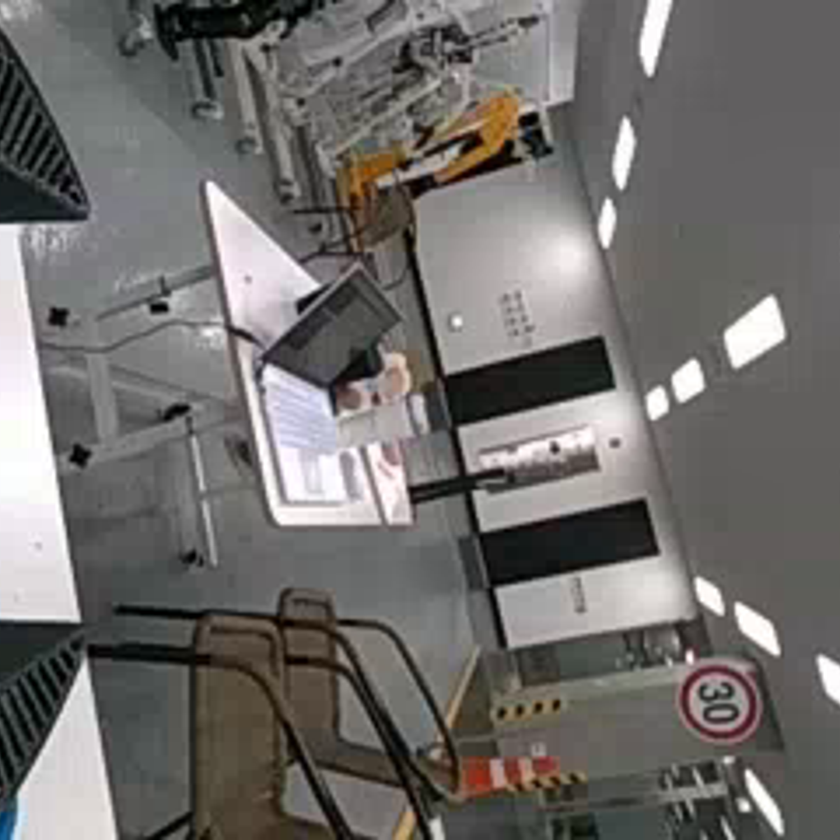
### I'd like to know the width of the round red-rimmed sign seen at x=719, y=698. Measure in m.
0.45 metres.

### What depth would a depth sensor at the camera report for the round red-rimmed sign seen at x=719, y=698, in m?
4.40 metres.

